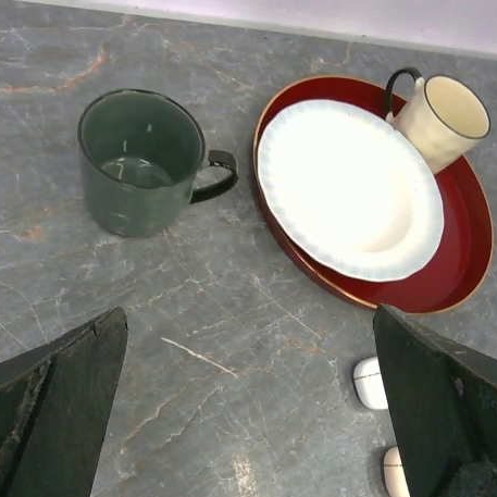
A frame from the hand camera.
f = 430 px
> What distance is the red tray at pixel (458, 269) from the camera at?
Approximately 19.0 inches.
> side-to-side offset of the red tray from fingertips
Right: 9.2 inches.
